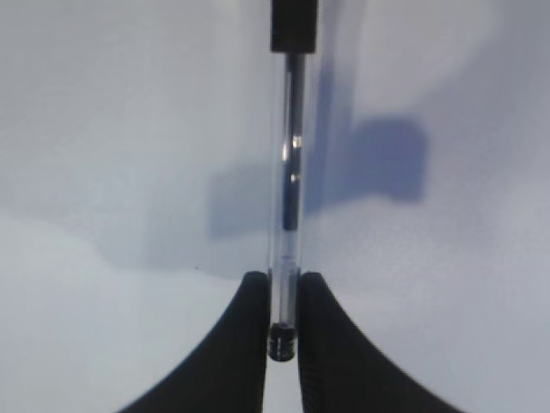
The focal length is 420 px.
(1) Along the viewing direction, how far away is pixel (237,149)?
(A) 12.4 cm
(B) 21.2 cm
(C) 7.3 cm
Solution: A
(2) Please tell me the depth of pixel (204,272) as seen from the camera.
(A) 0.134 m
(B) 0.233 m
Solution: A
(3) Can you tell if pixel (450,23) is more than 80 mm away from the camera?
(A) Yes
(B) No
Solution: A
